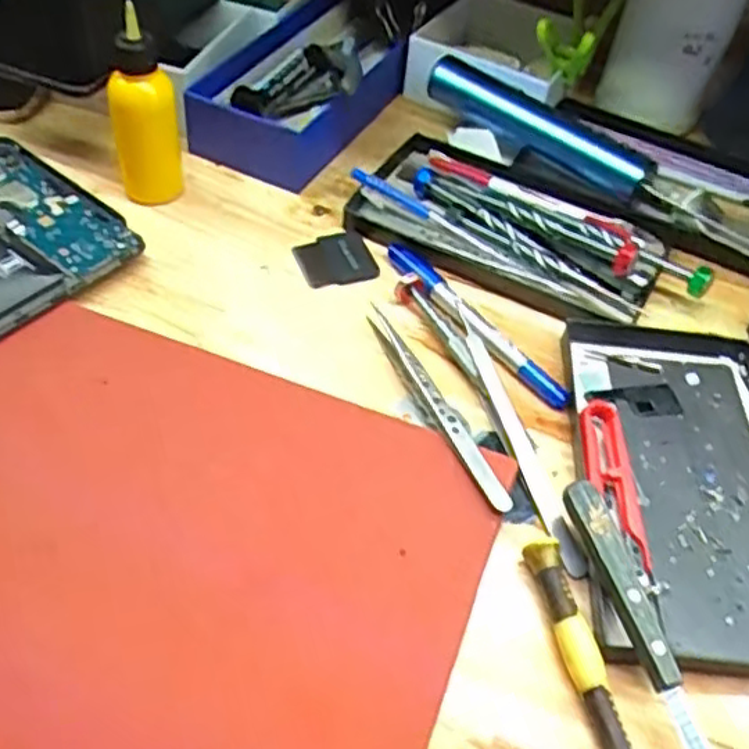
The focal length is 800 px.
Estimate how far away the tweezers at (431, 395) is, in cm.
37.2
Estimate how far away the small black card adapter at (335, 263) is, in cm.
45.1
